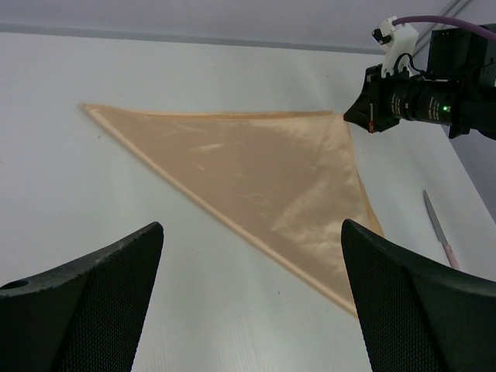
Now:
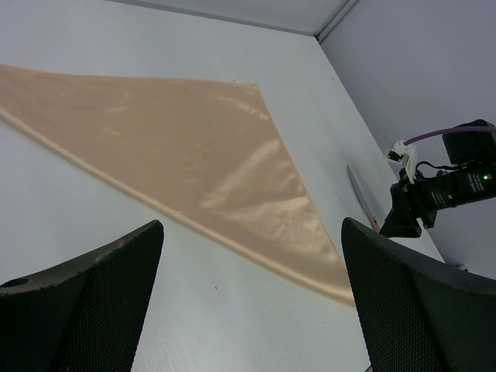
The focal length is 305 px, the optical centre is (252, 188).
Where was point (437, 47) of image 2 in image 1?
out of view
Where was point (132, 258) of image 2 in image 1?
on the gripper
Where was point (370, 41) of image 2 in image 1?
hidden
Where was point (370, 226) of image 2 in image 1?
[444, 256]
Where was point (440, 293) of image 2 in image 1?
on the gripper
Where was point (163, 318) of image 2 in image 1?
[233, 312]
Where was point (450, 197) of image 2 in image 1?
moved
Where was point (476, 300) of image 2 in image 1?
on the gripper
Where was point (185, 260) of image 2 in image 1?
[255, 267]
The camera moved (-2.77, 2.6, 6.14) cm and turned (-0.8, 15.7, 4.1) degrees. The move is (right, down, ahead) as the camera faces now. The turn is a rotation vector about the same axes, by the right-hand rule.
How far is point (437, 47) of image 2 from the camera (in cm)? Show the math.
In image 1: out of view, so can't triangulate
Depth by eye ≈ 68.3 cm
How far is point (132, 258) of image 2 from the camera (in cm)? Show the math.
In image 1: it moves with the camera, so can't triangulate
Depth by eye ≈ 11.3 cm
